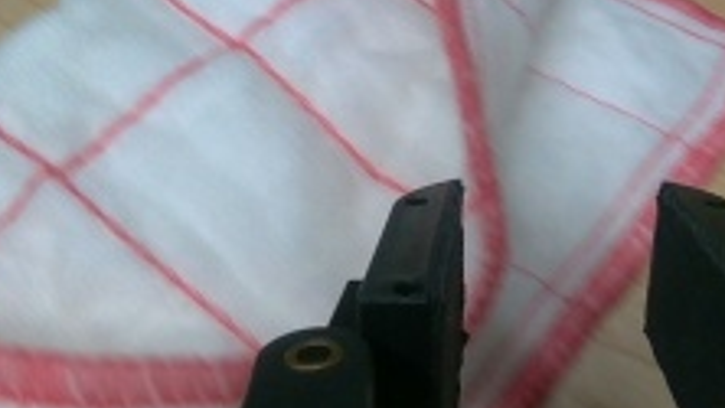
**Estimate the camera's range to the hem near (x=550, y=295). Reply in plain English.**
That's 135mm.

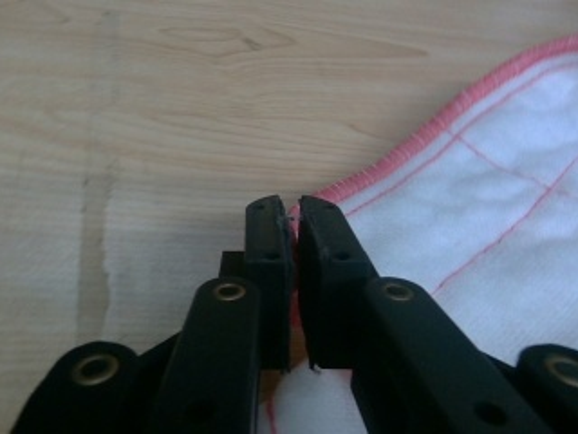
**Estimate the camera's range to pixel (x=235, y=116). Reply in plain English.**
That's 154mm.

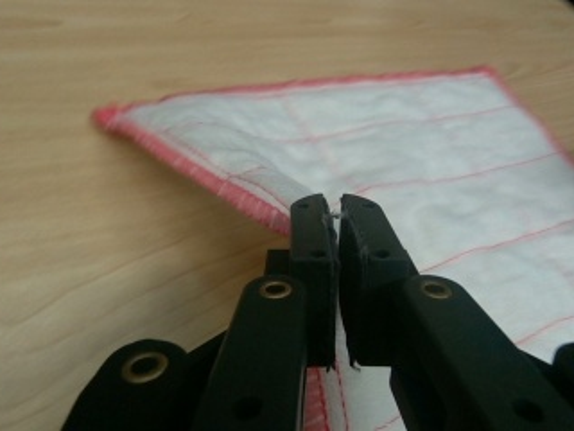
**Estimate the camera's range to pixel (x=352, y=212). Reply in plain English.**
That's 99mm.

